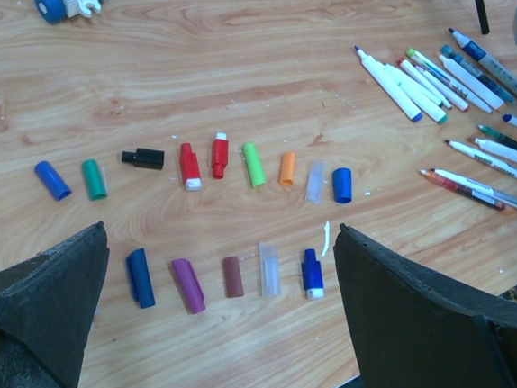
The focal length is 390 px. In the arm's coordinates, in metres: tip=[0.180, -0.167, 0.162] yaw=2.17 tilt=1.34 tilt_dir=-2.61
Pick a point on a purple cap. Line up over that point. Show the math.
Purple cap: at (183, 266)
Spot straight below the gripper: (161, 299)
Gap right in the image ≈ 0.013 m
Gap up in the image ≈ 0.023 m
Image right, in the arm's axes = (cos(yaw), sin(yaw)) = (cos(2.17), sin(2.17)) = (-0.564, 0.826)
Image up, in the arm's axes = (-sin(yaw), cos(yaw)) = (-0.826, -0.564)
Move = gap right × image right + gap up × image up = 0.013 × (-0.564, 0.826) + 0.023 × (-0.826, -0.564) = (-0.026, -0.002) m
New position = tip + move = (0.180, -0.167) + (-0.026, -0.002) = (0.154, -0.169) m
Length of the move = √((-0.026)² + (-0.002)²) = 0.026 m
Already lined up (within 0.02 m)? 0.026 ≥ 0.02, so no
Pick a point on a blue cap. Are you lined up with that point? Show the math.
Blue cap: at (341, 174)
Spot straight below the gripper: (161, 299)
Gap right in the image ≈ 0.157 m
Gap up in the image ≈ 0.120 m
Image right, in the arm's axes = (cos(yaw), sin(yaw)) = (cos(2.17), sin(2.17)) = (-0.564, 0.826)
Image up, in the arm's axes = (-sin(yaw), cos(yaw)) = (-0.826, -0.564)
Move = gap right × image right + gap up × image up = 0.157 × (-0.564, 0.826) + 0.120 × (-0.826, -0.564) = (-0.188, 0.062) m
New position = tip + move = (0.180, -0.167) + (-0.188, 0.062) = (-0.008, -0.105) m
Length of the move = √((-0.188)² + 0.062²) = 0.198 m
Lined up (within 0.02 m)? 0.198 ≥ 0.02, so no
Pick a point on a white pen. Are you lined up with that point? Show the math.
White pen: at (482, 157)
Spot straight below the gripper: (161, 299)
Gap right in the image ≈ 0.352 m
Gap up in the image ≈ 0.174 m
Image right, in the arm's axes = (cos(yaw), sin(yaw)) = (cos(2.17), sin(2.17)) = (-0.564, 0.826)
Image up, in the arm's axes = (-sin(yaw), cos(yaw)) = (-0.826, -0.564)
Move = gap right × image right + gap up × image up = 0.352 × (-0.564, 0.826) + 0.174 × (-0.826, -0.564) = (-0.342, 0.193) m
New position = tip + move = (0.180, -0.167) + (-0.342, 0.193) = (-0.162, 0.026) m
Length of the move = √((-0.342)² + 0.193²) = 0.393 m
Lined up (within 0.02 m)? 0.393 ≥ 0.02, so no
